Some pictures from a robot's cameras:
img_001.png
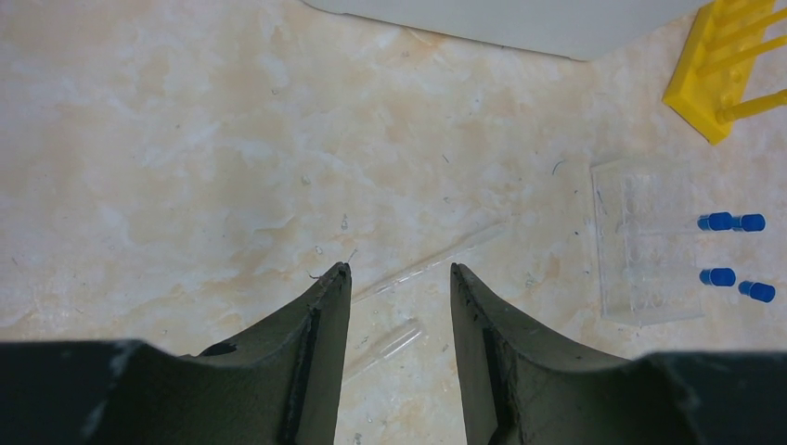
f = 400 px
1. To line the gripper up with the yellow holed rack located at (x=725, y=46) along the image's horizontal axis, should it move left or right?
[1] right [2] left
[1]
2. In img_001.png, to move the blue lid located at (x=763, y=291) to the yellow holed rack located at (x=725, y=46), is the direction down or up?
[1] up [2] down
[1]
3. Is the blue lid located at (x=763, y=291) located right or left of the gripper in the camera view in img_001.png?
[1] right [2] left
[1]
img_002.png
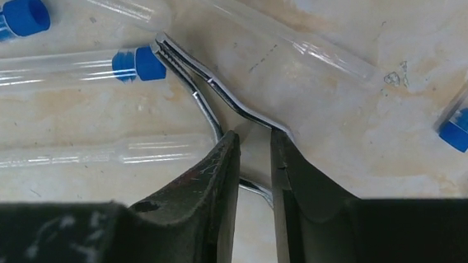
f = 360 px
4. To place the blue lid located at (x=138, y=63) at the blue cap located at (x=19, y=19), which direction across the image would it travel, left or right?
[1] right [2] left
[2]
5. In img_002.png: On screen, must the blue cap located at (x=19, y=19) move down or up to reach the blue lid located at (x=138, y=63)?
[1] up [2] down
[2]
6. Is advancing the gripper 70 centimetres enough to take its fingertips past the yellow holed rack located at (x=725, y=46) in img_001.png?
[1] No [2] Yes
[2]
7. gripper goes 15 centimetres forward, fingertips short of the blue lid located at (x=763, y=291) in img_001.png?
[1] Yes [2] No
[2]
